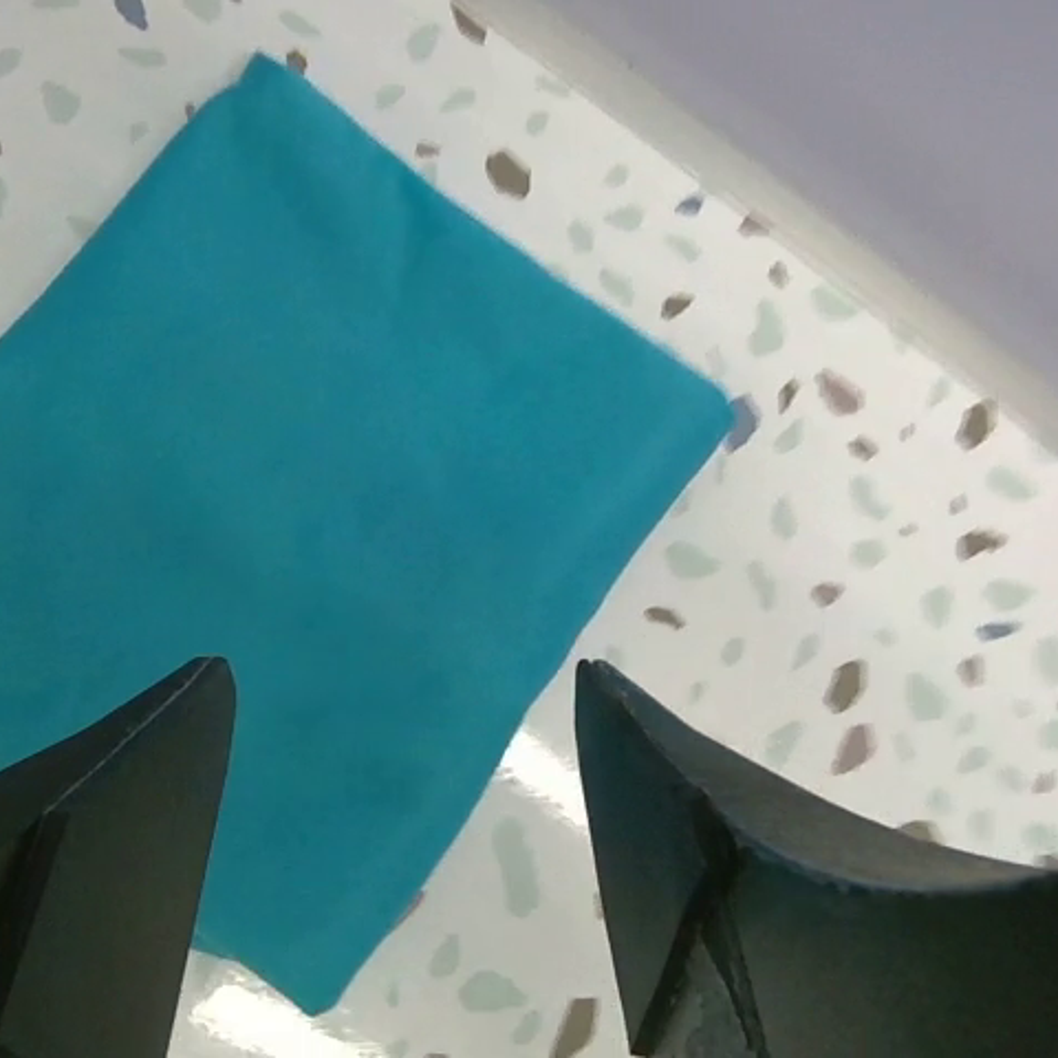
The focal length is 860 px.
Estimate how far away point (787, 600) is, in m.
0.31
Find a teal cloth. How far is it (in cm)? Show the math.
Position in the image: (305, 435)
Edge pixels: (5, 336), (518, 720)
Size in the image = √((518 − 5)² + (720 − 336)²) = 641 px
Physical size ≈ 19.0 cm
Distance from the camera = focal length × physical size / size in the image = 860 × 19.0 / 641 = 25.5 cm
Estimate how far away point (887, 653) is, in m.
0.32
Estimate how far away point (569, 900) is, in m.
0.28
